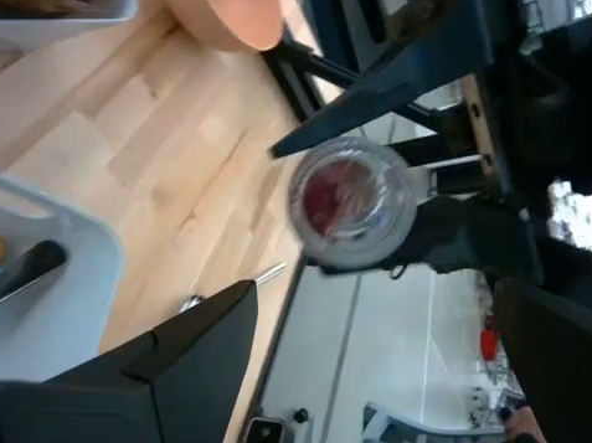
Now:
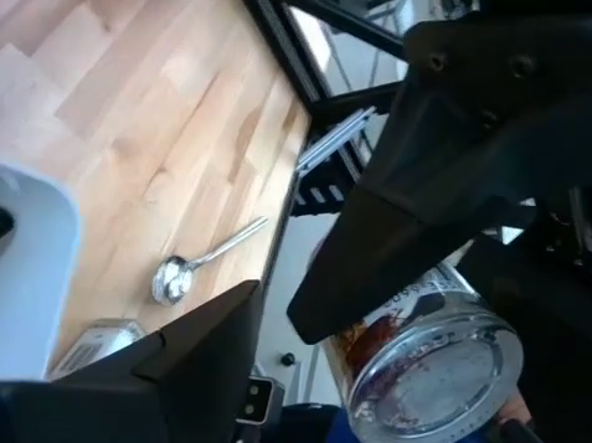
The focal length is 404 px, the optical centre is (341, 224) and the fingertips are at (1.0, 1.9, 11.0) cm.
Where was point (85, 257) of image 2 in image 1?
[119, 292]
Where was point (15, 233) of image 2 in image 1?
[68, 266]
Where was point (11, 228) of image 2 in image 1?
[65, 261]
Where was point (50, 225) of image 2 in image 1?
[96, 258]
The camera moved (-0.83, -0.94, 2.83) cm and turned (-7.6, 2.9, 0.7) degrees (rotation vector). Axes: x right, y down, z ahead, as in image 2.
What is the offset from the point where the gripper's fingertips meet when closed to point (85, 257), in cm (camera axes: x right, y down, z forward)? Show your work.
Same point in image 1: (119, 292)
Lens distortion: small
Without the rotation = (119, 292) rotated by (7.6, -2.9, -0.7) degrees = (96, 242)
Disparity in y = 242 − 257 = -15 px
Pixels from centre = 242 − 224 = 18 px
Depth = (focal length × move down − pixels from centre × move ahead) / disparity = (404 × (-0.94) − 18 × 2.83) / (-15) = (-379.76 − 50.94) / (-15) = -430.7 / (-15) = 28.7 cm
Right of the camera ≈ -18.4 cm
Down from the camera ≈ 2.4 cm
From the fingertips = (right, down, depth) − fingertips = (-18.4, 2.4, 28.7) − (1.0, 1.9, 11.0) = (-19.4, 0.5, 17.7) cm
Between the fingers? no
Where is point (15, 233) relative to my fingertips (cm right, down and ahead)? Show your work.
Same point in image 1: (68, 266)
Lens distortion: small
Without the rotation = (68, 266) rotated by (7.6, -2.9, -0.7) degrees = (39, 216)
Disparity in x = 39 − 15 = 24 px
Pixels from centre = 39 − 341 = -302 px
Depth = (focal length × move right − pixels from centre × move ahead) / disparity = (404 × (-0.83) − (-302) × 2.83) / 24 = (-335.32 − (-854.66)) / 24 = 519.34 / 24 = 21.6 cm
Right of the camera ≈ -17.7 cm
Down from the camera ≈ 0.5 cm
From the fingertips = (right, down, depth) − fingertips = (-17.7, 0.5, 21.6) − (1.0, 1.9, 11.0) = (-18.7, -1.4, 10.6) cm
Between the fingers? no
